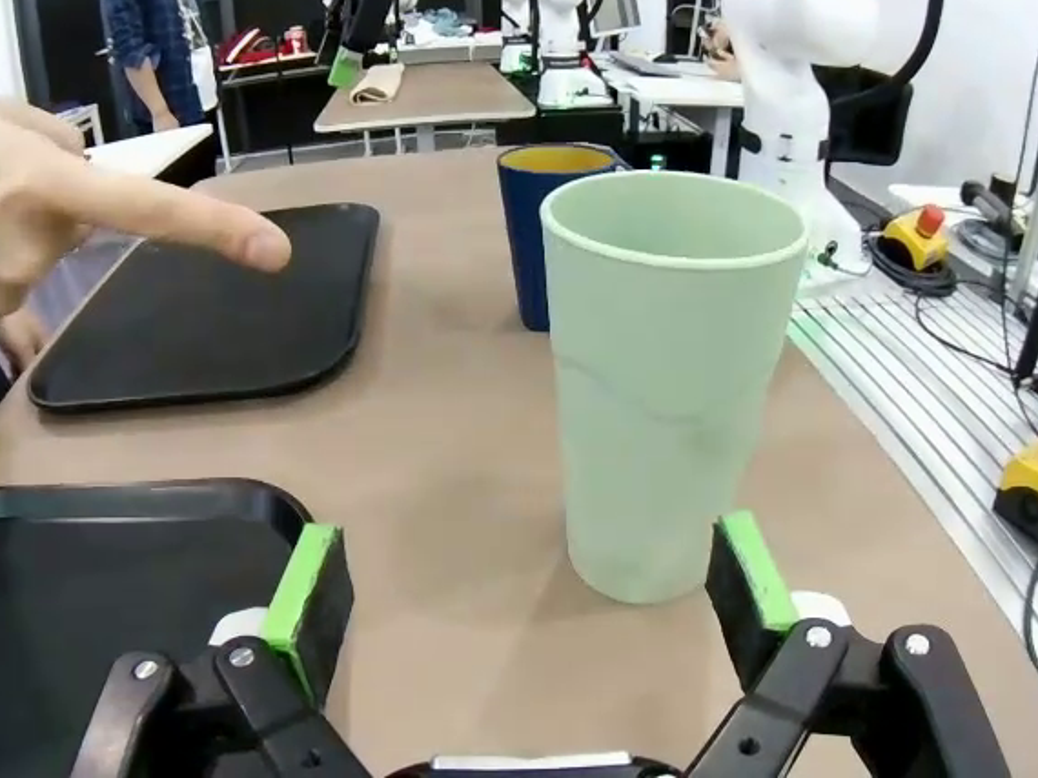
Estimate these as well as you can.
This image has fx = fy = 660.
The breadth of the tumbler is about 72 mm.
Looking through the camera, the mug is about 429 mm away.
The Euclidean distance from the mug at (x=525, y=250) to the tumbler at (x=669, y=399) measures 249 mm.
